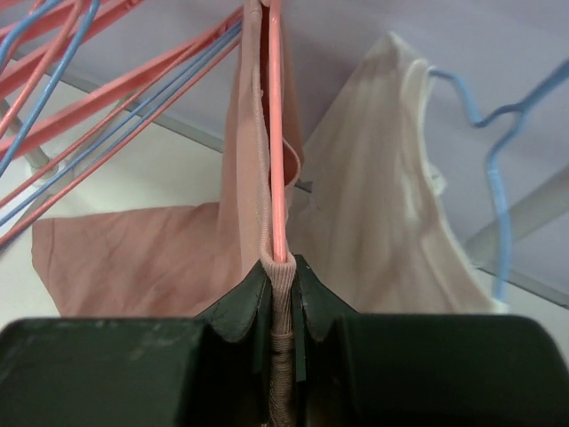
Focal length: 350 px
depth of the point at (x=439, y=87) (centimetres): 37
depth of the point at (x=425, y=311) (centimetres): 21
depth of the point at (x=216, y=174) (centimetres): 57
depth of the point at (x=341, y=72) (centimetres): 41
